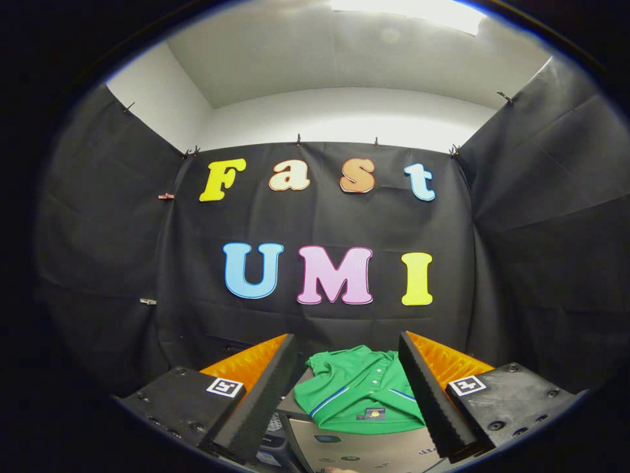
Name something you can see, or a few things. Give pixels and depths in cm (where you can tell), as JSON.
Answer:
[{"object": "folded green shirt", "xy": [358, 391], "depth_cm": 27.0}, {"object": "bright light", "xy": [411, 10]}]

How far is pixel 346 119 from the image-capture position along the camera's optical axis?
6.283 ft

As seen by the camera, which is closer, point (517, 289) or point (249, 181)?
point (517, 289)

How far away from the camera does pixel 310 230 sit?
106.1 cm

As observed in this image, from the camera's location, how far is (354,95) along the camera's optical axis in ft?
6.848

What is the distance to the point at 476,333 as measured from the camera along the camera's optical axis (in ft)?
2.301

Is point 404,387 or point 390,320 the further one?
point 390,320

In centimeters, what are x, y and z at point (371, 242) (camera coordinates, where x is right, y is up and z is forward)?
(27.0, -3.0, 101.3)

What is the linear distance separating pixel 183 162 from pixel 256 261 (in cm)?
112.2

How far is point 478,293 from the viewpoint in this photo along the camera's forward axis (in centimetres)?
77.8

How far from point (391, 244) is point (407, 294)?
293mm

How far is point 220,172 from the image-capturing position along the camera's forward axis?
124.9 centimetres

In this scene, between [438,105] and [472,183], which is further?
[438,105]

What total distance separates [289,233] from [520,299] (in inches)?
44.43

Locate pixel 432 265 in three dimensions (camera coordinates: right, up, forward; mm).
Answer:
(566, -161, 920)

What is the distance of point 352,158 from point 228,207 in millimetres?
781

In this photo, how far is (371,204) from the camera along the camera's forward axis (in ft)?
3.546

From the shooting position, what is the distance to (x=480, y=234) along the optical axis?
866mm
